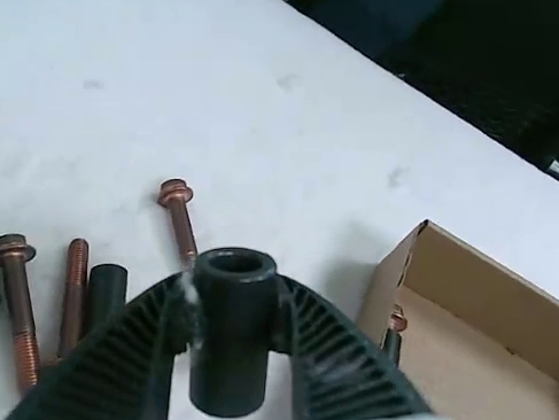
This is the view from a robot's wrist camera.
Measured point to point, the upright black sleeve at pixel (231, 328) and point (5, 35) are 31 cm apart.
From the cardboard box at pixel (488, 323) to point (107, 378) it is 28 cm.
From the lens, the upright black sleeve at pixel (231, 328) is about 12 cm away.
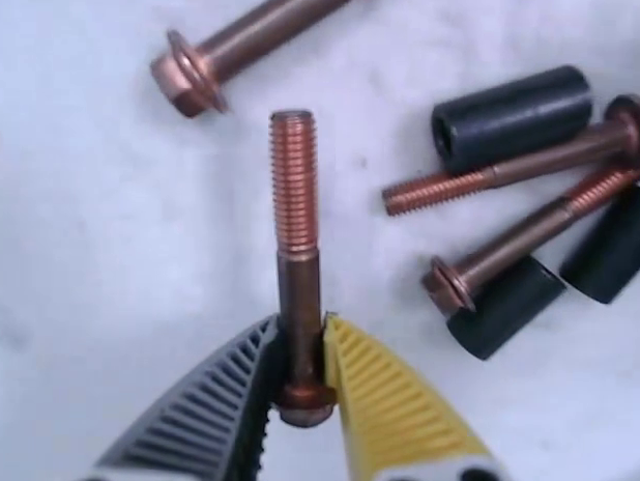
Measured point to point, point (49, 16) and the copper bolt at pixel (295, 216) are 7 cm apart.
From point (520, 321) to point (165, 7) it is 13 cm.
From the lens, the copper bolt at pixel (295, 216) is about 10 cm away.
